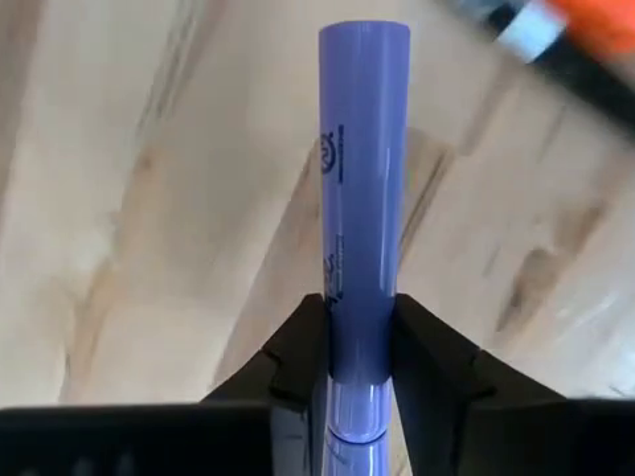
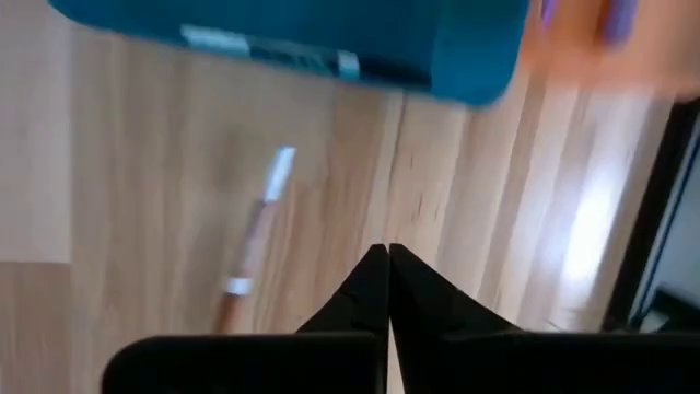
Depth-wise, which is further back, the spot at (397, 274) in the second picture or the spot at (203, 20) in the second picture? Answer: spot at (203, 20) in the second picture
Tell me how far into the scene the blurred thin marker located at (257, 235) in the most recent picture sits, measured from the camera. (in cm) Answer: 21.3
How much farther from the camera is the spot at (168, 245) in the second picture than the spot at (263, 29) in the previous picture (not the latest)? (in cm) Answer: 8.2
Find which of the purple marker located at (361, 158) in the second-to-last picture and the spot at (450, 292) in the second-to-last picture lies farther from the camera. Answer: spot at (450, 292) in the second-to-last picture
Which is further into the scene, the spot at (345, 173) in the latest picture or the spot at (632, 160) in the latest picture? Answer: spot at (632, 160) in the latest picture
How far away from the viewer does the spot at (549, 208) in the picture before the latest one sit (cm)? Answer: 12.6
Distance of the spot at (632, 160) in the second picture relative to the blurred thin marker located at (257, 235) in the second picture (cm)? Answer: 29.0
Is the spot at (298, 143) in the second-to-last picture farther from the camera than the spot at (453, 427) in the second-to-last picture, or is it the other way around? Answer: spot at (298, 143) in the second-to-last picture
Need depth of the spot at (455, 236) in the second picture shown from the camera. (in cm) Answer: 25.0
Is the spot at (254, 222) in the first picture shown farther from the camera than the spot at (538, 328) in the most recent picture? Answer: No.
